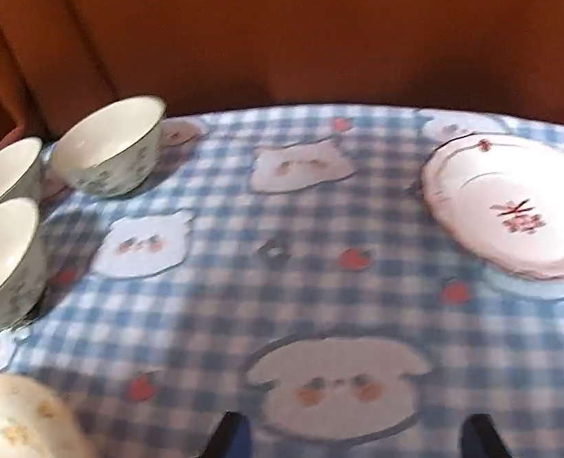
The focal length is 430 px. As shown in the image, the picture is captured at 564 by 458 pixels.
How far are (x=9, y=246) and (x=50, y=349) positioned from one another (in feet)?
0.371

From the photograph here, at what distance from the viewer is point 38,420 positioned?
213 mm

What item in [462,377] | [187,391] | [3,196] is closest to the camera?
[462,377]

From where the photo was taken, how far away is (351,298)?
295 millimetres

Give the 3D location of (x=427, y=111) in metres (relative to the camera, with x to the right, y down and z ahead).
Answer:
(0.154, -0.135, 0.440)

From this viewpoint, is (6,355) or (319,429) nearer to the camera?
(319,429)

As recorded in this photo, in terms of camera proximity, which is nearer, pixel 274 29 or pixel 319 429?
pixel 319 429

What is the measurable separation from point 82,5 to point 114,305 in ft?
1.126

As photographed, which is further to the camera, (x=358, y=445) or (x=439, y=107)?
(x=439, y=107)

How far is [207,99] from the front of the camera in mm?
502

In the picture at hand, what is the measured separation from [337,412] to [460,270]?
0.472ft

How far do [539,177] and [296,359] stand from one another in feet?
0.912

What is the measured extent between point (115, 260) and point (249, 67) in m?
0.255

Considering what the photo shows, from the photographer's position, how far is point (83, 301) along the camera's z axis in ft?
1.103

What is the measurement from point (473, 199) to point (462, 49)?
7.04 inches

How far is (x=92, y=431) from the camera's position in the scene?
0.252 metres

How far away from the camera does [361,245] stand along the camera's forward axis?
1.079 feet

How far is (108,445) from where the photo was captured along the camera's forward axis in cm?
24.3

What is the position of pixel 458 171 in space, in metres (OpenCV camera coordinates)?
(0.152, -0.055, 0.348)

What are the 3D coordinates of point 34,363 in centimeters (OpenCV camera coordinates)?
(-21.2, 9.8, 29.9)

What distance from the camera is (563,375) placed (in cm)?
22.4

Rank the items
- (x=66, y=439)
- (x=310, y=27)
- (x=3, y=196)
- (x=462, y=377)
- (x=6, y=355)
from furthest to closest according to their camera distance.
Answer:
(x=310, y=27)
(x=3, y=196)
(x=6, y=355)
(x=462, y=377)
(x=66, y=439)

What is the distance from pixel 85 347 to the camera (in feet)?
0.992
